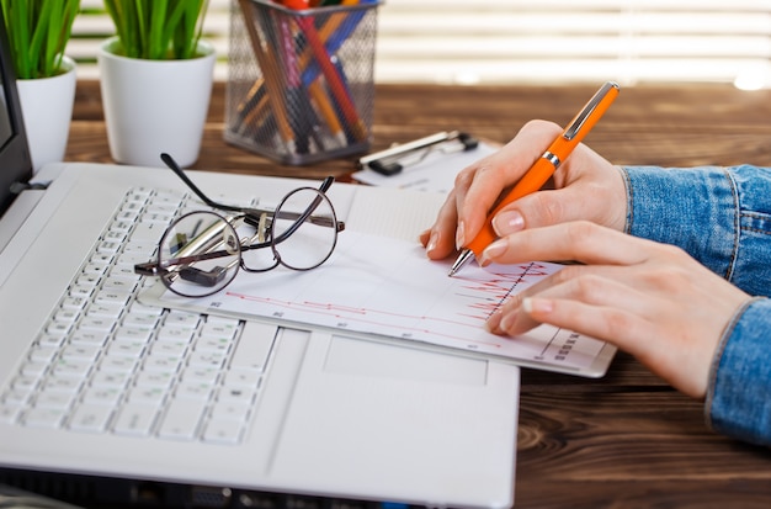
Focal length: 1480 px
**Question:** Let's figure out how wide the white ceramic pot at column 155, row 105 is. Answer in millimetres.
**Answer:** Close to 72 mm.

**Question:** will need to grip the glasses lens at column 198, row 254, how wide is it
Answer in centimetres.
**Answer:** Best guess: 5.0 cm.

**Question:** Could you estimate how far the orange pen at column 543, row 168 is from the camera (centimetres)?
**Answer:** Its depth is about 87.9 cm.

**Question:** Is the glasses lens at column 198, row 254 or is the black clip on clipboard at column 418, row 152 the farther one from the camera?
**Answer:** The black clip on clipboard is deeper.

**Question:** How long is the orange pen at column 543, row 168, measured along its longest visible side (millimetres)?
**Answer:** Around 152 mm, longest side.

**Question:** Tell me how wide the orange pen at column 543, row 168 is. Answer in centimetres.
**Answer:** Somewhere near 1.3 cm.

